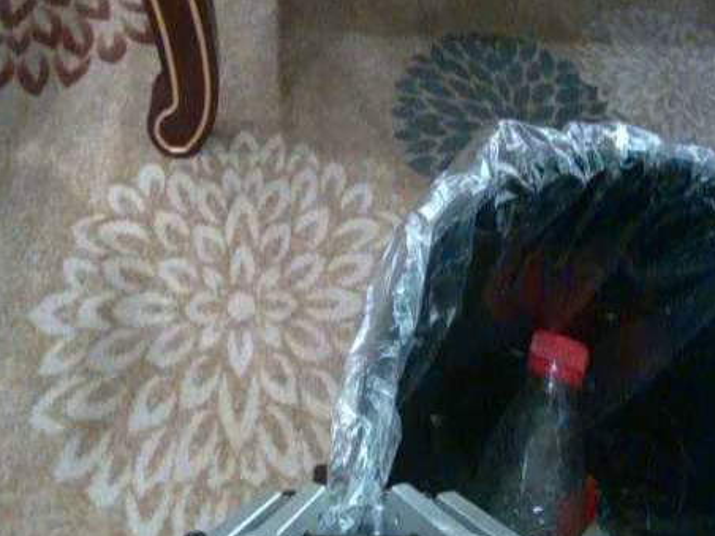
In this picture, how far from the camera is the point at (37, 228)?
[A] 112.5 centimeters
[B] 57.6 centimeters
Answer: B
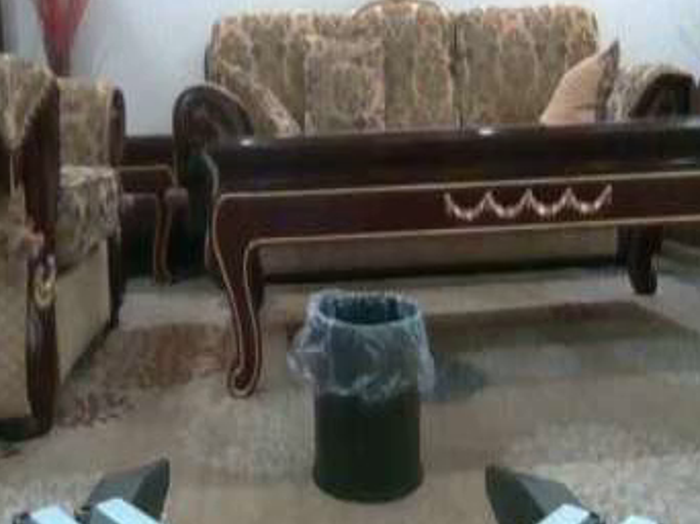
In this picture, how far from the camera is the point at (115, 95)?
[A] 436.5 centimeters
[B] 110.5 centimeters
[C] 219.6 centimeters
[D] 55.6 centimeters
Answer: C
